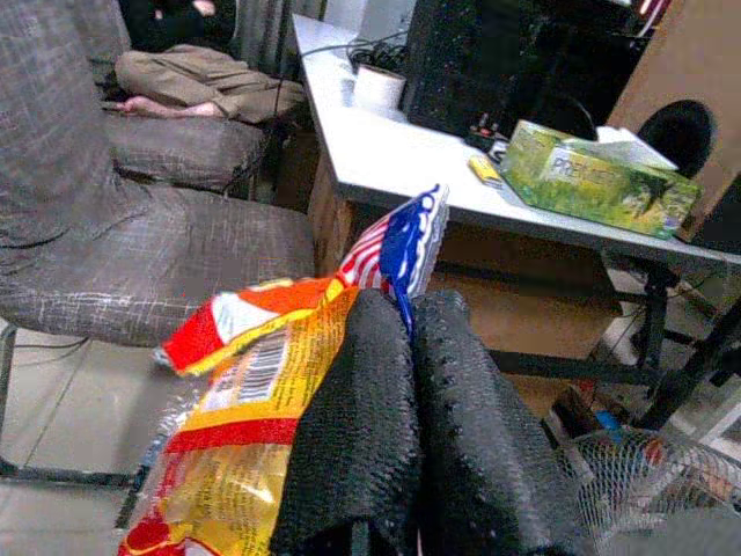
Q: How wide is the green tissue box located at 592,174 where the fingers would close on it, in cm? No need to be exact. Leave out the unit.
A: 8
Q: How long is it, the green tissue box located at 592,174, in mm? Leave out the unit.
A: 213
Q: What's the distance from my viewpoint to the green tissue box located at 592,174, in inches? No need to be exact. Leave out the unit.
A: 20
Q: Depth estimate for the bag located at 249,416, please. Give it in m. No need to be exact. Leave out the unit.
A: 0.12
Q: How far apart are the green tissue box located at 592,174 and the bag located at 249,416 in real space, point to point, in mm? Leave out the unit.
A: 480
